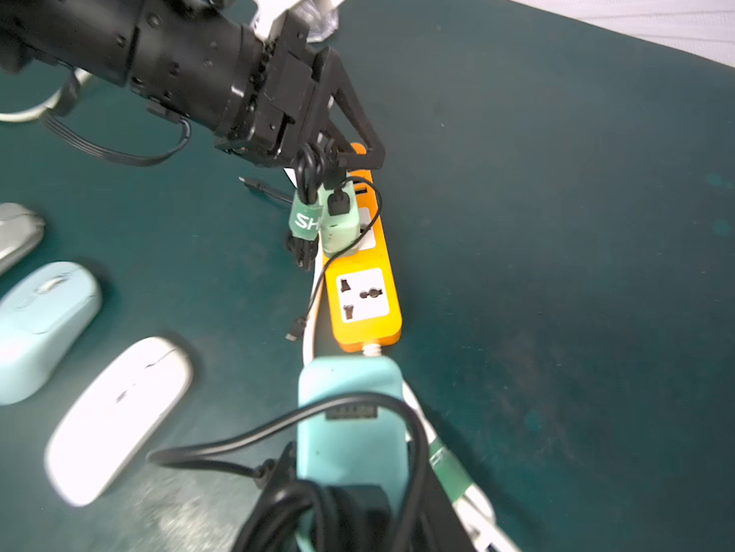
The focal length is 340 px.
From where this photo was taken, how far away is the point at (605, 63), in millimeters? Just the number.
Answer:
363
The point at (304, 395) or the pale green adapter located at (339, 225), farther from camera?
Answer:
pale green adapter located at (339, 225)
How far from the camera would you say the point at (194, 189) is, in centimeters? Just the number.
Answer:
32.5
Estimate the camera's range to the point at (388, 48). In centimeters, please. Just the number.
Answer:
38.0
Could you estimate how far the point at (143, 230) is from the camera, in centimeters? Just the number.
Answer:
31.1
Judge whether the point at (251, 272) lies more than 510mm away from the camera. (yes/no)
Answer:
no
